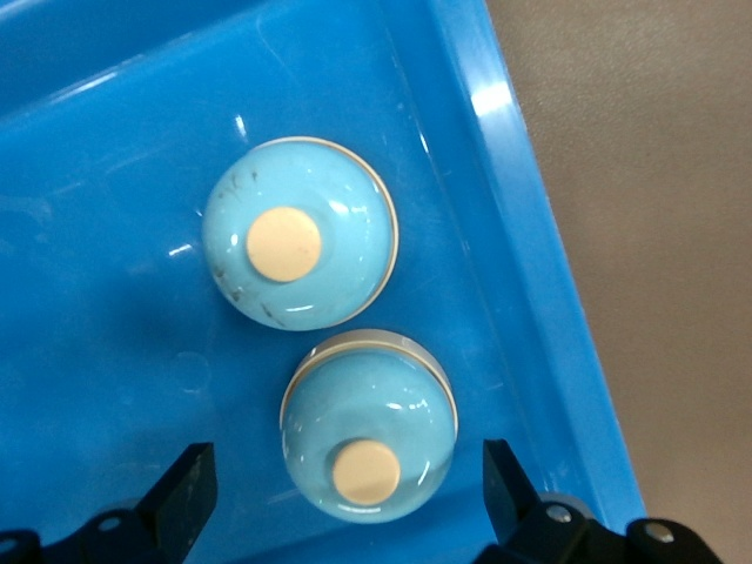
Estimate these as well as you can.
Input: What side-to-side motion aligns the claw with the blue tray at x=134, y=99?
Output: Left: 7.4 cm.
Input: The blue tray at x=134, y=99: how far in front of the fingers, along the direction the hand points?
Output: Roughly 0.8 cm.
